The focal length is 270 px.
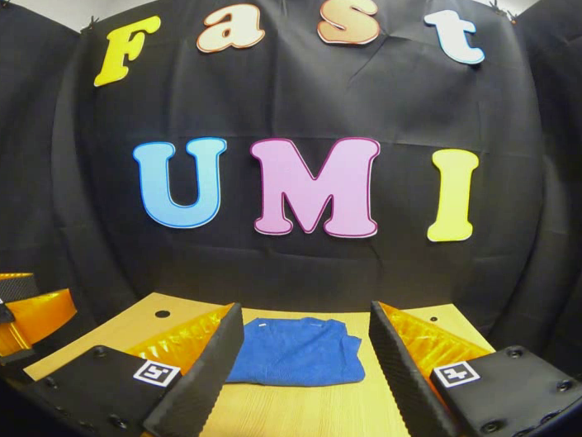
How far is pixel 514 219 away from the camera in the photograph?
0.72 m

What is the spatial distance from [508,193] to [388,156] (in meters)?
0.50

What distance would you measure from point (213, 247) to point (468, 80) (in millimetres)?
1134

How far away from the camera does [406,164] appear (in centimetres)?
74.2

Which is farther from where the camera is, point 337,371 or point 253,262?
point 253,262

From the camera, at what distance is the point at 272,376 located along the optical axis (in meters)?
0.53

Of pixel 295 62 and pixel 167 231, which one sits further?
pixel 167 231

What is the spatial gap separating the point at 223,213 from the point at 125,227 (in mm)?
438

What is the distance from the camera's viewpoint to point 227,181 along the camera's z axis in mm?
812

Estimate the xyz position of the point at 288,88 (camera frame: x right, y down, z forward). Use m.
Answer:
(-0.012, -0.452, 0.729)

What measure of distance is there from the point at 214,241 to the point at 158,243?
0.774 ft

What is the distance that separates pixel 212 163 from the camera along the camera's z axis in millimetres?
800

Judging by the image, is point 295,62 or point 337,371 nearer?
point 337,371

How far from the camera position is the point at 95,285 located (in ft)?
2.85

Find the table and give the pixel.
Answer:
(288, 436)

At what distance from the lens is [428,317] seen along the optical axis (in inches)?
29.86

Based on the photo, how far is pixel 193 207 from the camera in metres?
0.84

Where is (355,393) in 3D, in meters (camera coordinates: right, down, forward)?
(0.131, 0.445, 0.454)
